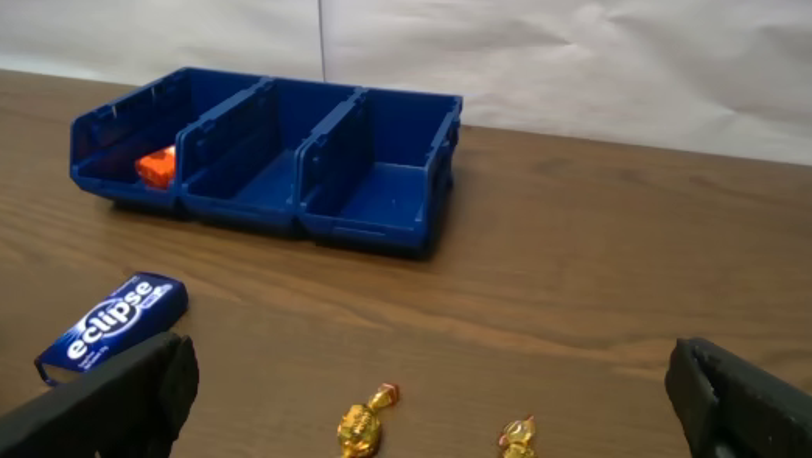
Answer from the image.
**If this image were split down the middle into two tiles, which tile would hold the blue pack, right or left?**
left

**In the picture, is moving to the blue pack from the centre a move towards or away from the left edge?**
towards

